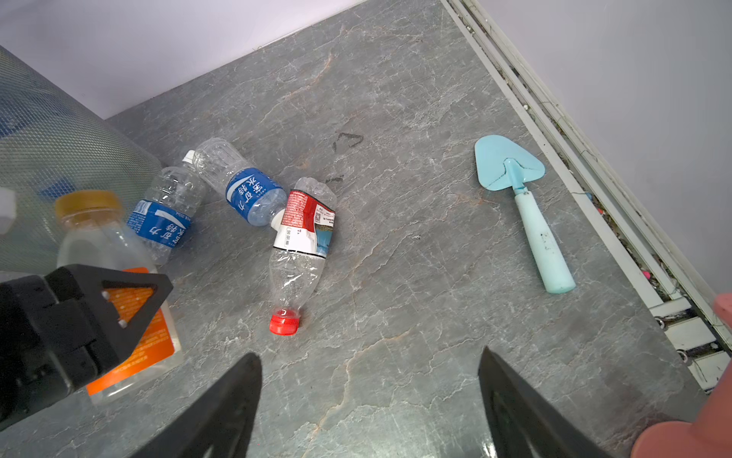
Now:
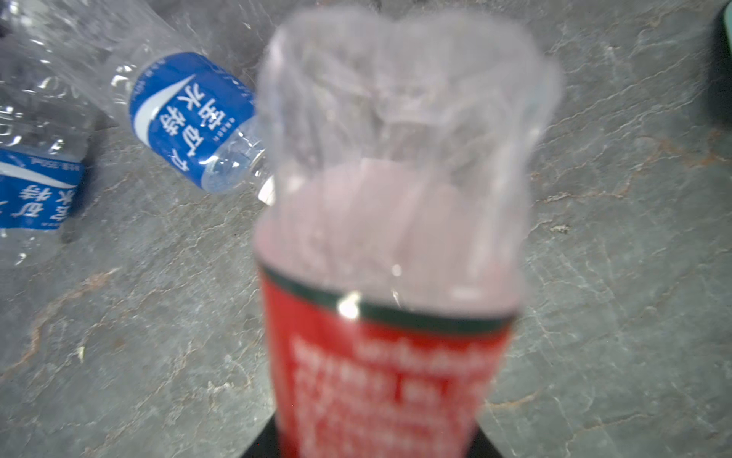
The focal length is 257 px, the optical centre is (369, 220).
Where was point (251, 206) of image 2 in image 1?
[267, 235]
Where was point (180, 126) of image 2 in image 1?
[244, 191]
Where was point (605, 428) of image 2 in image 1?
[450, 349]
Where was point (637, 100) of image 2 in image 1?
[446, 179]
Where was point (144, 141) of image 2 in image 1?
[228, 200]
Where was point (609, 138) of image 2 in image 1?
[435, 195]
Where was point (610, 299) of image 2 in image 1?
[444, 271]
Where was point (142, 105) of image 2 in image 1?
[231, 185]
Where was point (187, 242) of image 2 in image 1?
[231, 256]
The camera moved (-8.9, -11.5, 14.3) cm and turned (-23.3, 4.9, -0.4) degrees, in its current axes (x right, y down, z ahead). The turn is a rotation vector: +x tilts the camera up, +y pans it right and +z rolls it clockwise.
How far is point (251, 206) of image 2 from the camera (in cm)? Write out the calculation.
Same point in image 1: (267, 235)
Lens distortion: small
Without the rotation = (267, 235) rotated by (23.3, -4.9, 0.4) degrees = (233, 124)
Parallax in y = 124 - 206 = -82 px
Pixels from centre = 124 - 220 = -96 px
Depth = (focal length * move down - pixels from centre * move ahead) / parallax = (257 * (-11.5) - (-96) * 14.3) / (-82) = (-2955.5 - (-1372.8)) / (-82) = -1582.7 / (-82) = 19.3 cm
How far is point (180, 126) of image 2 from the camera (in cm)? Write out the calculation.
Same point in image 1: (244, 191)
Lens distortion: small
Without the rotation = (244, 191) rotated by (23.3, -4.9, 0.4) degrees = (194, 67)
Parallax in y = 67 - 126 = -59 px
Pixels from centre = 67 - 220 = -153 px
Depth = (focal length * move down - pixels from centre * move ahead) / parallax = (257 * (-11.5) - (-153) * 14.3) / (-59) = (-2955.5 - (-2187.9)) / (-59) = -767.6 / (-59) = 13.0 cm
